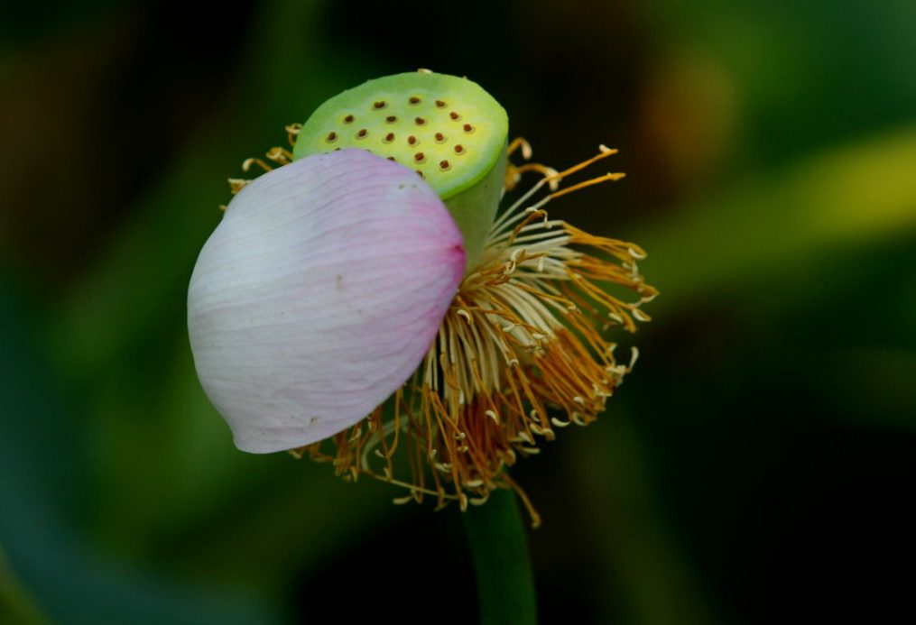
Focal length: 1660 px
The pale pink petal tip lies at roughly twenty-seven centimetres from the camera.
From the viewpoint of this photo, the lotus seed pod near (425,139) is thirty-one centimetres away.
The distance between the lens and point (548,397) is thirty-three centimetres.
